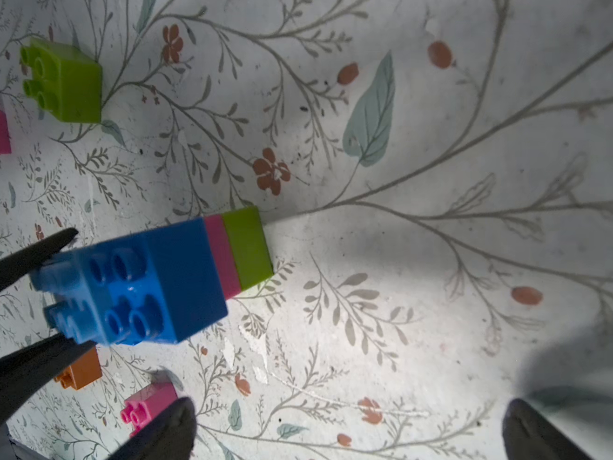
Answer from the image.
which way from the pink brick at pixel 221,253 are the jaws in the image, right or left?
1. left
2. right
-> 2
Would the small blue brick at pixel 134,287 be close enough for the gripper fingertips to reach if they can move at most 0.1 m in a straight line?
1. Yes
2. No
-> 1
